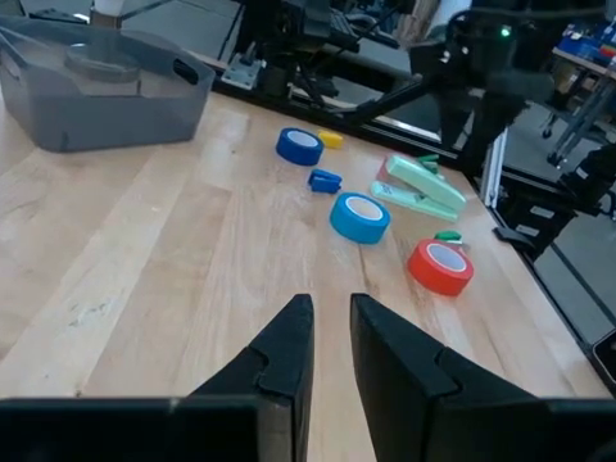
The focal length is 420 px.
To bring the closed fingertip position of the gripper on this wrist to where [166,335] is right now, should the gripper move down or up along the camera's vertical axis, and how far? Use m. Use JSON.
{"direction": "down", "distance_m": 0.049}

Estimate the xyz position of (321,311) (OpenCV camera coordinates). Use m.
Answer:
(0.011, 0.065, 0.339)

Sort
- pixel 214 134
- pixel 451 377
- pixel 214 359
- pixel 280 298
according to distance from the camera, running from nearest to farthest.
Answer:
pixel 451 377
pixel 214 359
pixel 280 298
pixel 214 134

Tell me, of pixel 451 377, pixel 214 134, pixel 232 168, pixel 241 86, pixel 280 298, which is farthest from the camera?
pixel 241 86

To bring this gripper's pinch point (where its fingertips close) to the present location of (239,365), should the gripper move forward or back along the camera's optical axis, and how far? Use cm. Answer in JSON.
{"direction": "back", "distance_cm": 4.2}

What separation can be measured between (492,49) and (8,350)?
0.475 meters

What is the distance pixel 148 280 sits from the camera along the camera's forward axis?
301 mm

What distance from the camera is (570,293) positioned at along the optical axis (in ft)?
7.667

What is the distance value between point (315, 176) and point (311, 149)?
5.6 centimetres

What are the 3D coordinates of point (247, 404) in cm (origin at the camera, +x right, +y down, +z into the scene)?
(-0.5, 1.5, 3.5)

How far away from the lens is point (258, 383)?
2.41 inches

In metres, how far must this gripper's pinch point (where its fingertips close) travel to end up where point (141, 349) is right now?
0.190

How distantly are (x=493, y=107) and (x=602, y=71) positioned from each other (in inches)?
173.82

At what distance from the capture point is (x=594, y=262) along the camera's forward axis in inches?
109.35

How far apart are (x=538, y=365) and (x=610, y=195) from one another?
57.0cm

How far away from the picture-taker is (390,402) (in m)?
0.076

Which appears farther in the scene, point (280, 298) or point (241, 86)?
point (241, 86)

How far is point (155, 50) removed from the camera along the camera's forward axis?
0.516 metres

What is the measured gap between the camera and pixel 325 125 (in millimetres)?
691

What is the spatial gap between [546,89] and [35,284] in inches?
18.17

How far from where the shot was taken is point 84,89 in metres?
0.492

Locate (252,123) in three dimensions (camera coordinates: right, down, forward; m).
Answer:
(-0.081, -0.155, 0.600)

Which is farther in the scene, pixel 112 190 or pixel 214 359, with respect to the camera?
pixel 112 190

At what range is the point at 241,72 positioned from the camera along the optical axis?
71.1 centimetres

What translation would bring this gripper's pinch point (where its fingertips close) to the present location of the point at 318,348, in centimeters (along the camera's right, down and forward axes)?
(0.2, 6.6, 19.6)

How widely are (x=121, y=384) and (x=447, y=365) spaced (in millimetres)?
220

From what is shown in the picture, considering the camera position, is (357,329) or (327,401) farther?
(327,401)
